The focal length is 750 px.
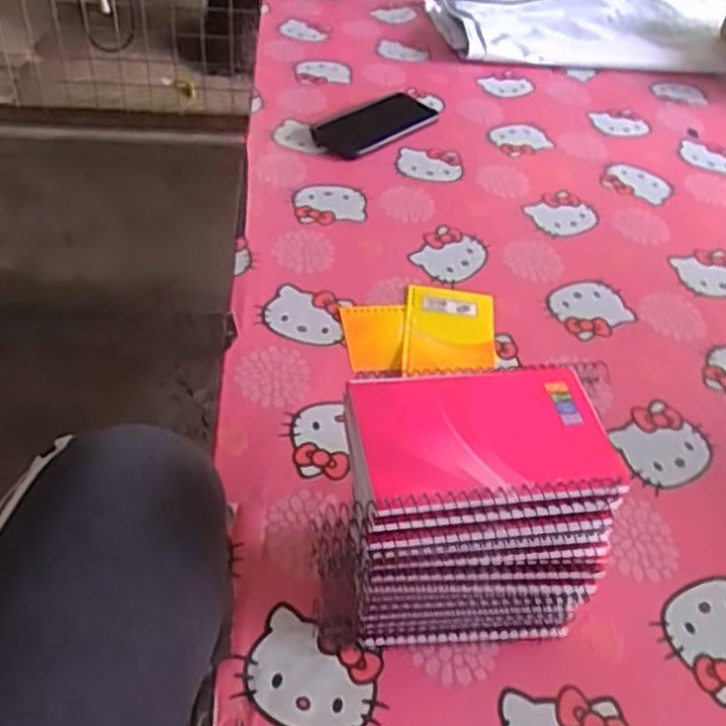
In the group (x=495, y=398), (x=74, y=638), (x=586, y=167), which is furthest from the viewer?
(x=586, y=167)

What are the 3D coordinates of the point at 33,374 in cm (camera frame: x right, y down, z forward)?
(-82.5, 2.7, 188.0)

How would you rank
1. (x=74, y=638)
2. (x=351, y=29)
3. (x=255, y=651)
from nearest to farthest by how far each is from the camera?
(x=74, y=638)
(x=255, y=651)
(x=351, y=29)

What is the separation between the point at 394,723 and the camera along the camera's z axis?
0.445 metres

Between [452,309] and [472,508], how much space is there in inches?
13.93

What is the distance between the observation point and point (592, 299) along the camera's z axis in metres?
0.731

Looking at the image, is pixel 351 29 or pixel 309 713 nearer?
pixel 309 713

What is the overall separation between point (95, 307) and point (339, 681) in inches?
60.20

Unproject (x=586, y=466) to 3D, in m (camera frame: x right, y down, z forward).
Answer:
(0.114, 0.052, 0.386)

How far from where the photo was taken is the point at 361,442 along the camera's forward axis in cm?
39.2

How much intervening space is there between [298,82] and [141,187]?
69.2 cm

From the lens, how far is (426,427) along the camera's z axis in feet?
1.298

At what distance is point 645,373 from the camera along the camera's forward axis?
2.177 ft

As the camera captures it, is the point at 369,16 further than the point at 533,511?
Yes

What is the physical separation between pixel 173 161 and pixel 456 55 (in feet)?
2.316

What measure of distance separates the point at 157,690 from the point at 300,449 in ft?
0.713

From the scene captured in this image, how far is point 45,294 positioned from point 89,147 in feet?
1.343

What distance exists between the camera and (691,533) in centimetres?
55.5

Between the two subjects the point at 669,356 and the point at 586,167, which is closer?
the point at 669,356

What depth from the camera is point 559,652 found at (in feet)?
1.574

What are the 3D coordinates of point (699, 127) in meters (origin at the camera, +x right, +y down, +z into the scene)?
(0.455, -0.319, 1.008)

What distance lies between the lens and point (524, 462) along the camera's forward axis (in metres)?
0.388

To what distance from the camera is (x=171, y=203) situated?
1.600 metres
